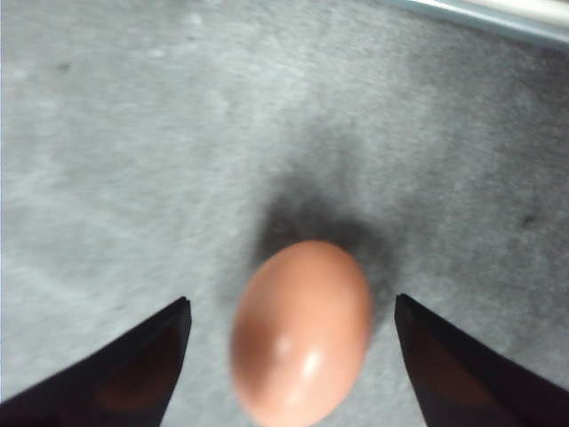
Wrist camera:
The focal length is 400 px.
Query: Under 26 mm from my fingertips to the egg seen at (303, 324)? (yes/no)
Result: Yes
